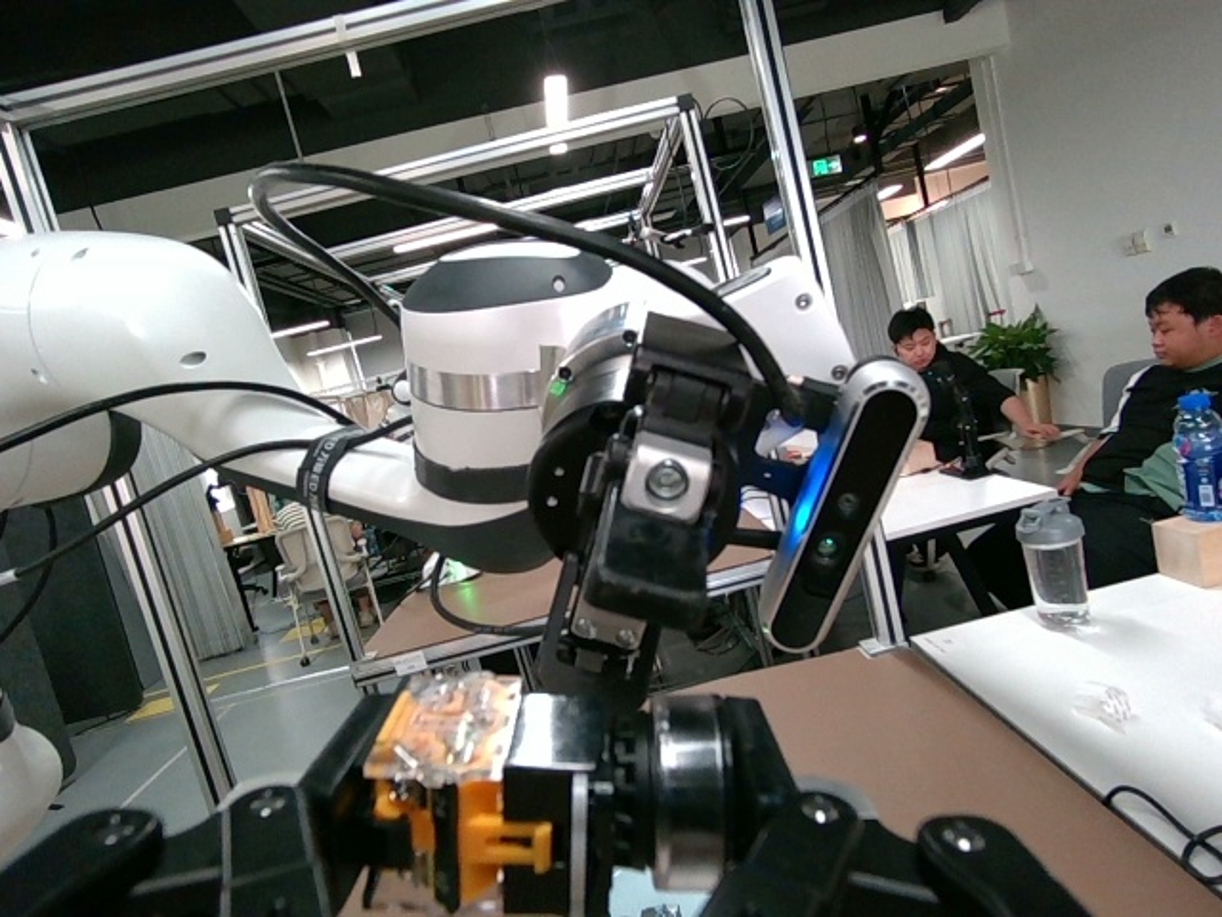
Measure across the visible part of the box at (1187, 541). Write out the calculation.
Physical size ≈ 10.2 cm
Edges: (1187, 520), (1187, 581)
Apparent size = 581 - 520 = 61 px
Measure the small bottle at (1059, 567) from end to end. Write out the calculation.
Physical size ≈ 19.8 cm
Edges: (1042, 503), (1074, 623)
Apparent size = √((1074 - 1042)² + (623 - 503)²) = 124 px
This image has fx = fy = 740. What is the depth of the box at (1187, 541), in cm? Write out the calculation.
Depth = focal length · physical size / apparent size = 740 · 10.2 / 61 = 123.7 cm
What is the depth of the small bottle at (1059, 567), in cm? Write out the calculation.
Depth = focal length · physical size / apparent size = 740 · 19.8 / 124 = 118.2 cm
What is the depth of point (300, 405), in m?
0.43
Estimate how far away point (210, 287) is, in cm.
41.8
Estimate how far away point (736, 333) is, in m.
0.23
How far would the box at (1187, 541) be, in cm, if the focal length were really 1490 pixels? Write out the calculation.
Depth = focal length · physical size / apparent size = 1490 · 10.2 / 61 = 249.1 cm
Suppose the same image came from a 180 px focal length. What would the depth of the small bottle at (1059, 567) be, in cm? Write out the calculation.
Depth = focal length · physical size / apparent size = 180 · 19.8 / 124 = 28.7 cm
